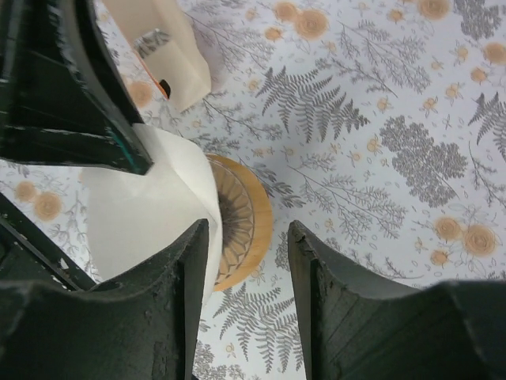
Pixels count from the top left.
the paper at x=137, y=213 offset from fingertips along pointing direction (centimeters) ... 4.0
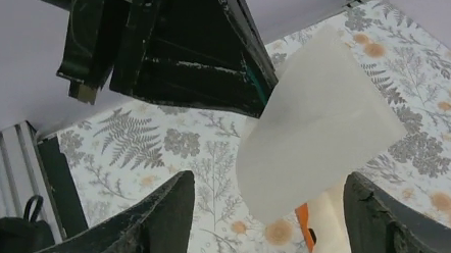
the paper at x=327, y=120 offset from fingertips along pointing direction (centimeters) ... 5.0
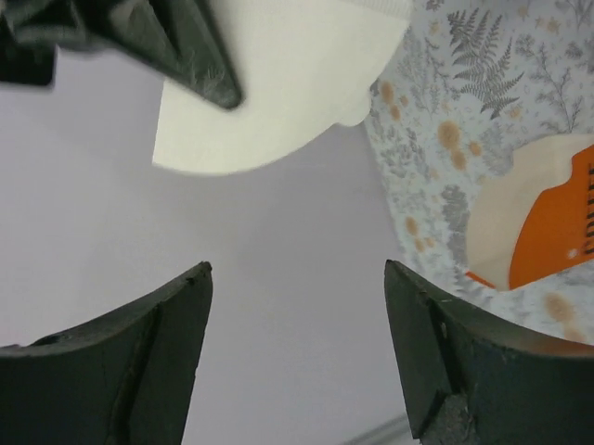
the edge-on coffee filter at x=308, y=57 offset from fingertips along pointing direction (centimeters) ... 8.8
